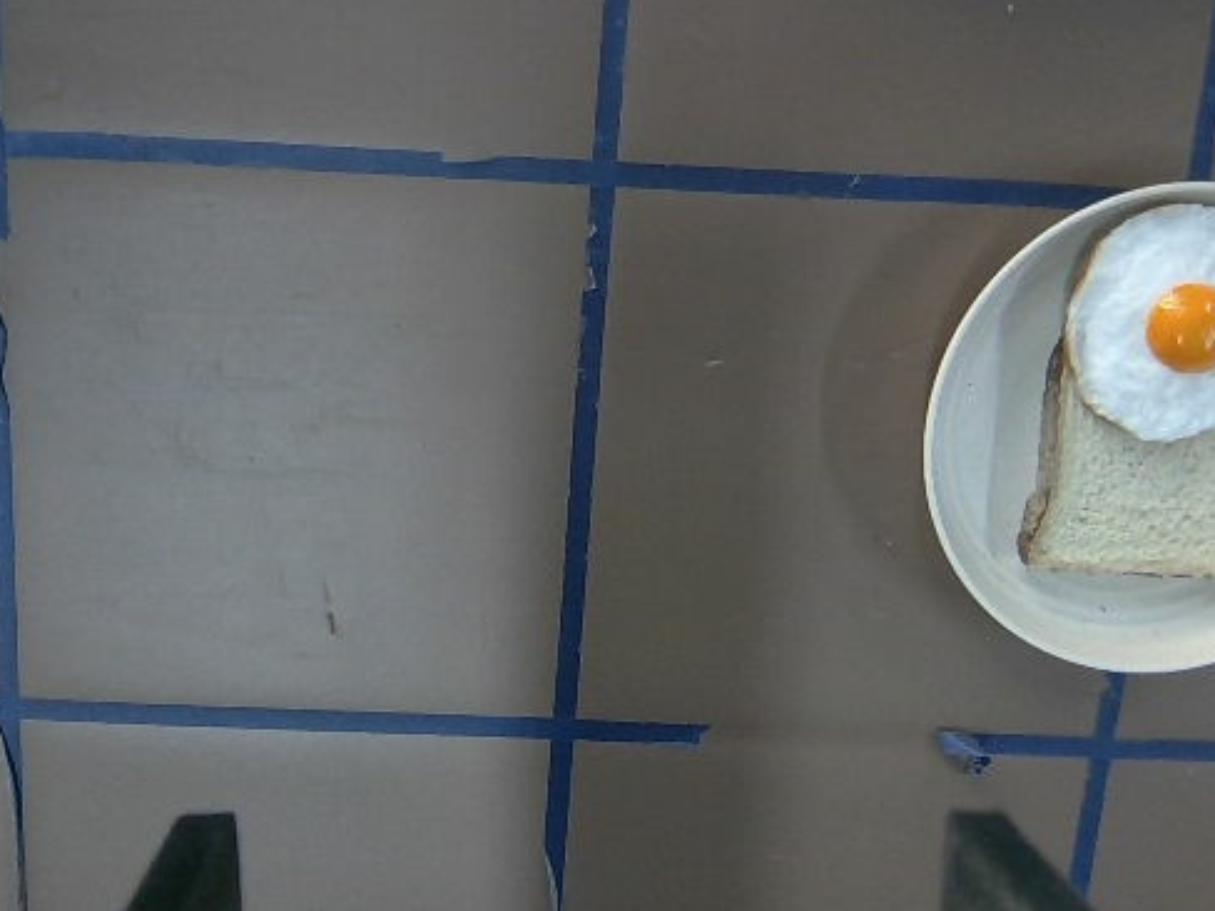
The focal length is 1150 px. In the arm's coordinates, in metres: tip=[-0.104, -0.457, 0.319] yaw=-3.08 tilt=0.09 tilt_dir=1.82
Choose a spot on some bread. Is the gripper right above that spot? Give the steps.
Bread: pixel (1124, 504)
Going straight down, the gripper lands at: (509, 417)
Offset right in the picture: about 0.251 m
Offset up in the picture: about -0.037 m
Picture right, in the arm's axes = (cos(yaw), sin(yaw)) = (cos(-3.08), sin(-3.08)) = (-0.998, -0.062)
Picture up, in the arm's axes = (-sin(yaw), cos(yaw)) = (0.062, -0.998)
Move = offset right * picture right + offset up * picture up = 0.251 * (-0.998, -0.062) + (-0.037) * (0.062, -0.998) = (-0.253, 0.021) m
Goal = tip + move = (-0.104, -0.457) + (-0.253, 0.021) = (-0.357, -0.436) m
Distance to move = sqrt((-0.253)^2 + 0.021^2) = 0.254 m
Lined up (within 0.02 m)? 0.254 >= 0.02, so no
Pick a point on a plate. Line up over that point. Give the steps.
Plate: pixel (1119, 623)
Going straight down, the gripper lands at: (509, 417)
Offset right in the picture: about 0.261 m
Offset up in the picture: about -0.093 m
Picture right, in the arm's axes = (cos(yaw), sin(yaw)) = (cos(-3.08), sin(-3.08)) = (-0.998, -0.062)
Picture up, in the arm's axes = (-sin(yaw), cos(yaw)) = (0.062, -0.998)
Move = offset right * picture right + offset up * picture up = 0.261 * (-0.998, -0.062) + (-0.093) * (0.062, -0.998) = (-0.266, 0.077) m
Goal = tip + move = (-0.104, -0.457) + (-0.266, 0.077) = (-0.370, -0.380) m
Distance to move = sqrt((-0.266)^2 + 0.077^2) = 0.277 m
Lined up to begin with (within 0.02 m)? 0.277 >= 0.02, so no
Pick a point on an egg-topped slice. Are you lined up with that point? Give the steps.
Egg-topped slice: pixel (1173, 312)
Going straight down, the gripper lands at: (509, 417)
Offset right in the picture: about 0.256 m
Offset up in the picture: about 0.043 m
Picture right, in the arm's axes = (cos(yaw), sin(yaw)) = (cos(-3.08), sin(-3.08)) = (-0.998, -0.062)
Picture up, in the arm's axes = (-sin(yaw), cos(yaw)) = (0.062, -0.998)
Move = offset right * picture right + offset up * picture up = 0.256 * (-0.998, -0.062) + 0.043 * (0.062, -0.998) = (-0.253, -0.059) m
Goal = tip + move = (-0.104, -0.457) + (-0.253, -0.059) = (-0.357, -0.516) m
Distance to move = sqrt((-0.253)^2 + (-0.059)^2) = 0.260 m
Lined up (within 0.02 m)? 0.260 >= 0.02, so no
